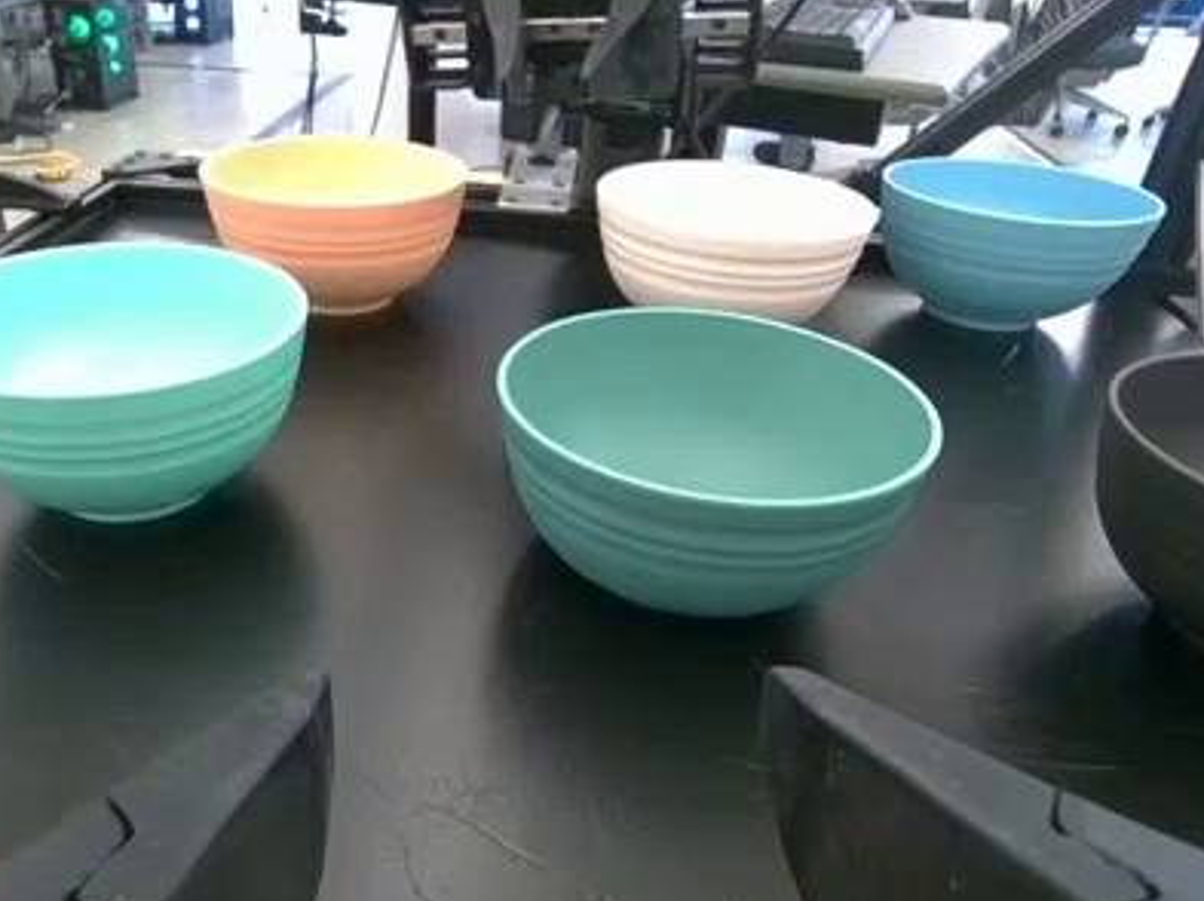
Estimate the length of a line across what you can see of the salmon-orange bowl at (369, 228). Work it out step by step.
Actual size ≈ 12.8 cm
Edge pixels: (215, 225), (454, 225)
Size in the image = 454 - 215 = 239 px
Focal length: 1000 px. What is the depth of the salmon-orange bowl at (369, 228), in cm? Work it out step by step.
Depth = focal length × actual size / size in the image = 1000 × 12.8 / 239 = 53.6 cm
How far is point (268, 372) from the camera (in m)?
0.355
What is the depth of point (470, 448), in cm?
45.0
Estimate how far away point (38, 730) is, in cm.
30.0
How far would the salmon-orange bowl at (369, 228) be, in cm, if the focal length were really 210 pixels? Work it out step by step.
Depth = focal length × actual size / size in the image = 210 × 12.8 / 239 = 11.2 cm
